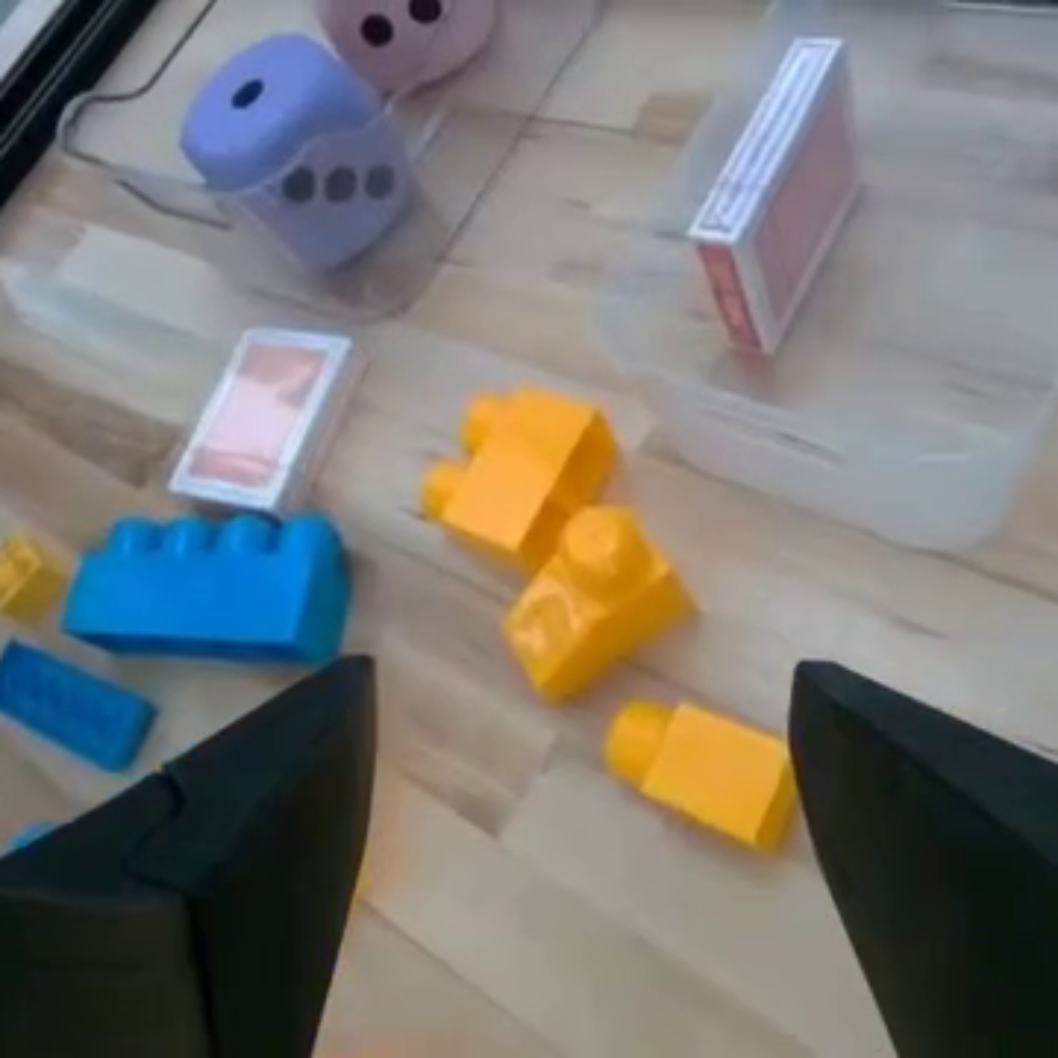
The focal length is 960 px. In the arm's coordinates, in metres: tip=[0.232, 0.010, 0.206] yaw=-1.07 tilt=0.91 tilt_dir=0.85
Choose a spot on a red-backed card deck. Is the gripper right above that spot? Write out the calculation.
Red-backed card deck: at (768, 189)
Going straight down, the gripper lands at: (830, 898)
Gap right in the picture ≈ 0.021 m (as if seen from straight overhead; perspective puts the point's pixel left of the landing spot)
Gap up in the picture ≈ 0.216 m
Picture right, in the arm's axes = (cos(yaw), sin(yaw)) = (cos(-1.07), sin(-1.07)) = (0.480, -0.877)
Picture up, in the arm's axes = (-sin(yaw), cos(yaw)) = (0.877, 0.480)
Move = gap right × picture right + gap up × picture up = 0.021 × (0.480, -0.877) + 0.216 × (0.877, 0.480) = (0.200, 0.085) m
Goal = tip + move = (0.232, 0.010) + (0.200, 0.085) = (0.432, 0.095) m
Length of the move = √(0.200² + 0.085²) = 0.217 m
Lined up (within 0.02 m)? 0.217 ≥ 0.02, so no
